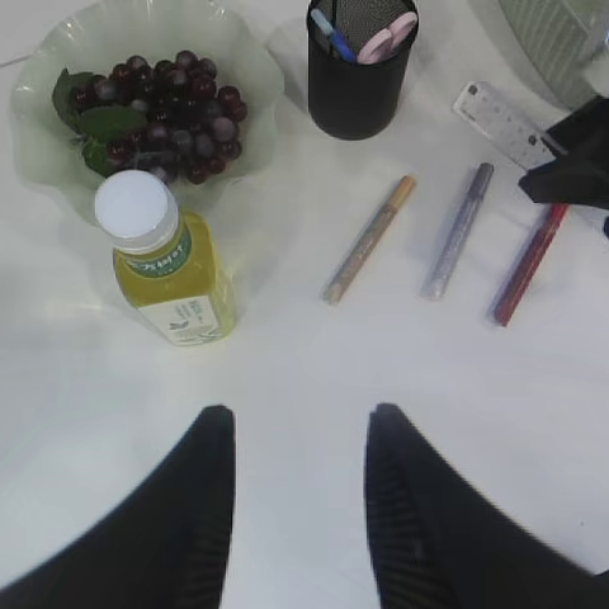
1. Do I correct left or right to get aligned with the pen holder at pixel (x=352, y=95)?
Easy: right.
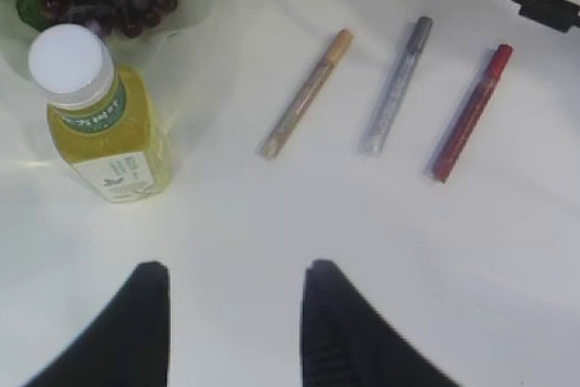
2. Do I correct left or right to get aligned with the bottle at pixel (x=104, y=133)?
Easy: left.
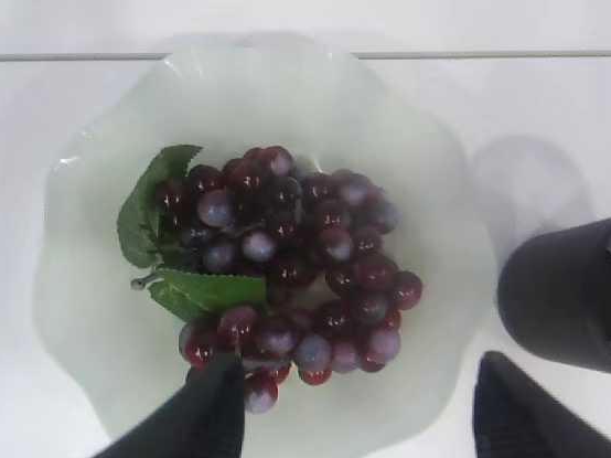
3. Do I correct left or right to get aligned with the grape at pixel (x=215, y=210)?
Easy: left.
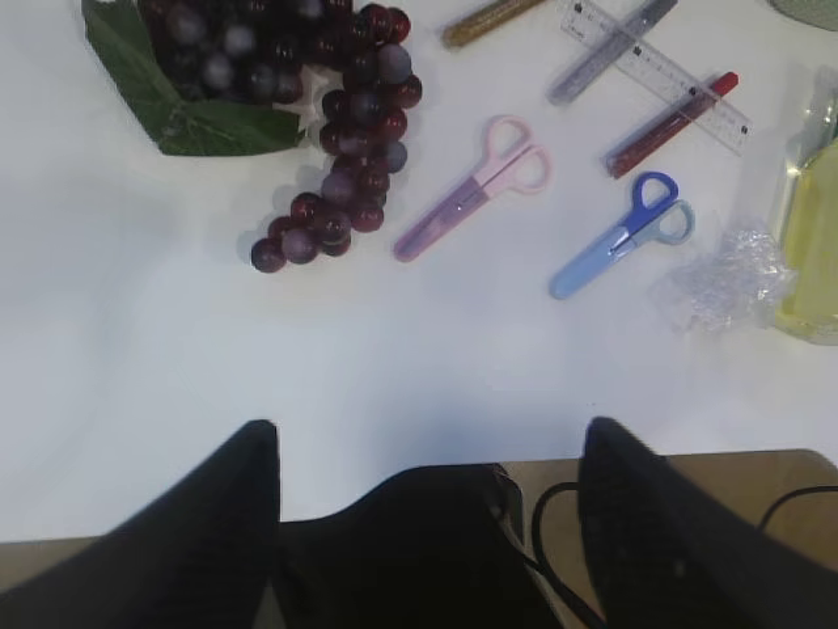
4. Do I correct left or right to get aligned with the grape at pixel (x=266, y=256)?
Easy: left.
